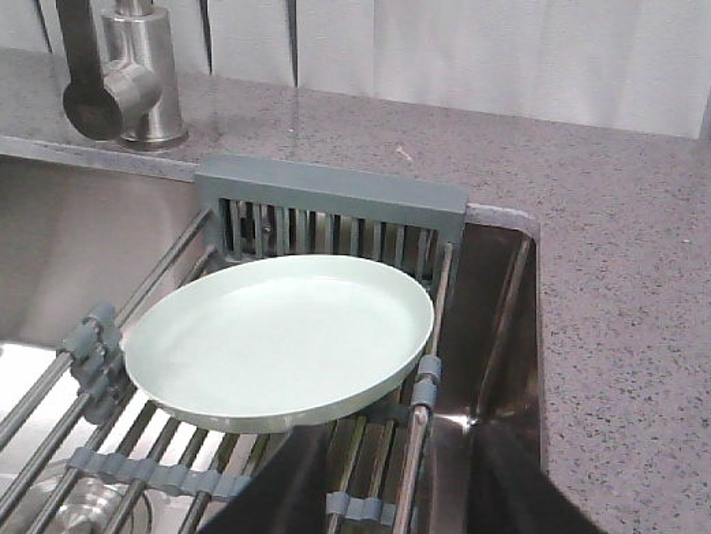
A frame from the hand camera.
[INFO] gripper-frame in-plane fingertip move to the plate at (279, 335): 7.6 cm to the left / 10.3 cm down
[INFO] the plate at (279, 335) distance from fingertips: 32.3 cm
